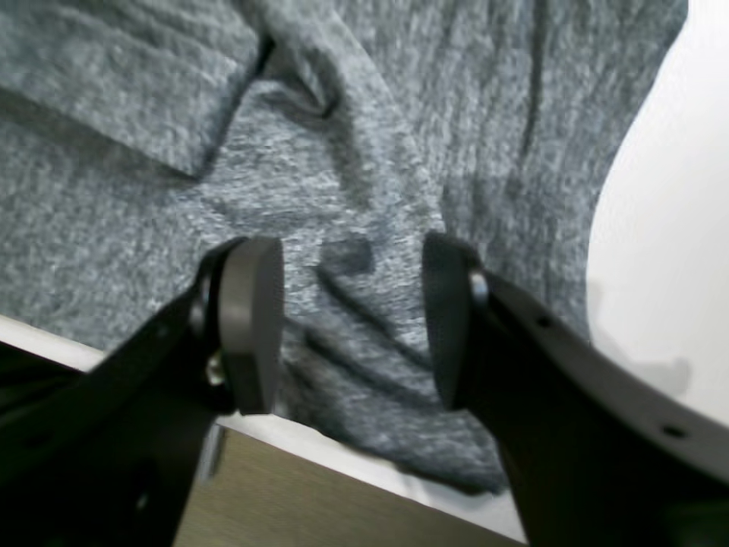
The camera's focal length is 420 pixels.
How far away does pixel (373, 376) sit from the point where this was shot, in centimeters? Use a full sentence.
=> The camera is separated from pixel (373, 376) by 18 centimeters.
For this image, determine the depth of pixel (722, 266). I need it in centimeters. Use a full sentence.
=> Looking through the camera, pixel (722, 266) is about 17 centimeters away.
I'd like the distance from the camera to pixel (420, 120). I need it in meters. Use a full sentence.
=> Pixel (420, 120) lies at roughly 0.18 meters from the camera.
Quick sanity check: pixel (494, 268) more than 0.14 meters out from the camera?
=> yes
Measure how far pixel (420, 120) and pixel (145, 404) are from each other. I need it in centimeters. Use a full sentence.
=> Pixel (145, 404) lies at a distance from pixel (420, 120) of about 16 centimeters.
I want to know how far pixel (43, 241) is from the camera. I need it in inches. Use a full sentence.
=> The depth of pixel (43, 241) is 8 inches.
